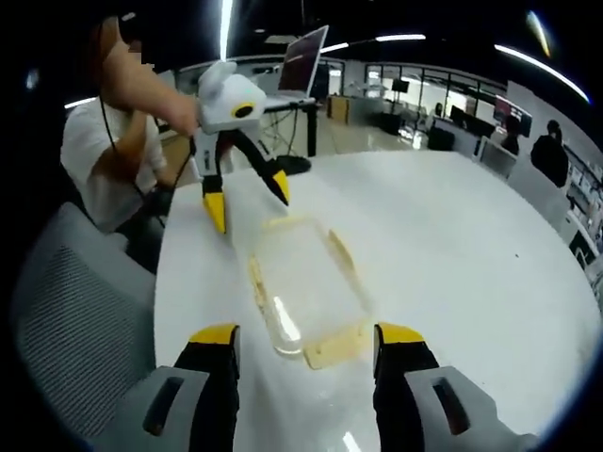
The distance between the lens and the spot at pixel (249, 293) is 20.6 centimeters.
For the spot at pixel (317, 164) versus the spot at pixel (315, 305), closer to the camera is the spot at pixel (315, 305).
Measured point to point, the spot at pixel (317, 164) and the spot at pixel (315, 305) are 36.4 centimeters apart.
From the spot at pixel (290, 312) to the spot at pixel (249, 293) it is 5.1 centimeters.
Out of the spot at pixel (290, 312) and the spot at pixel (255, 397), the one further from the camera is the spot at pixel (290, 312).
The real-world distance between the spot at pixel (229, 329) and the spot at pixel (255, 397) is approximately 9.3 centimeters.
The spot at pixel (229, 329) sits 9.6 centimeters from the camera.
